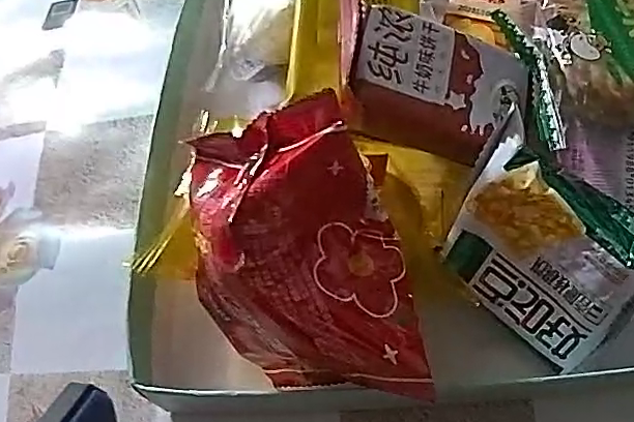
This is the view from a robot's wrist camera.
### Panning which way, right or left, would bring the red milk-biscuit box at (427, 85) through the centre of the view before it exits?
right

### Would a gripper nudging the green-and-white packet at (556, 271) straight to the image's vertical midline push it right or left?
left

